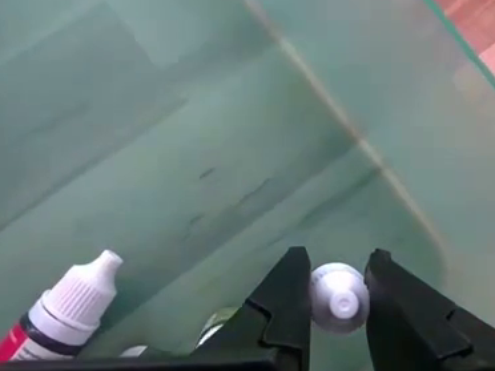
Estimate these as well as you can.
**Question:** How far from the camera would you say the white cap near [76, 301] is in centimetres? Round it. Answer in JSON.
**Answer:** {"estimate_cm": 12}

